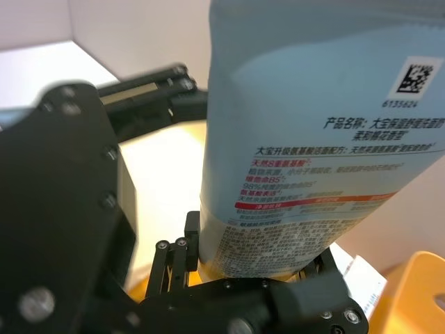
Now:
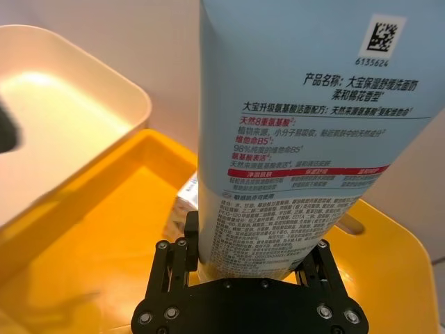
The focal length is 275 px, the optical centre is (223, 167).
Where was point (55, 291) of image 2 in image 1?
out of view
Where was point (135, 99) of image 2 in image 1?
hidden
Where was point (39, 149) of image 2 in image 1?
[159, 195]
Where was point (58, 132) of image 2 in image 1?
[174, 179]
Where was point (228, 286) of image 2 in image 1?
on the gripper
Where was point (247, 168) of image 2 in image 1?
moved
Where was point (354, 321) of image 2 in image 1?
on the gripper
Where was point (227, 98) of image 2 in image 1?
moved
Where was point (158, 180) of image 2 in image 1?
hidden
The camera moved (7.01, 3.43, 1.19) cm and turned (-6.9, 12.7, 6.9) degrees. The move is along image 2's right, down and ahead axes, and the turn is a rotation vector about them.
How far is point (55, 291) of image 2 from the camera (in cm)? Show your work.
Match in image 1: out of view, so can't triangulate
Depth ≈ 27.8 cm
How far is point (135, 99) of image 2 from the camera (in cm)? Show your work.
Match in image 1: hidden, so can't triangulate
Depth ≈ 39.9 cm
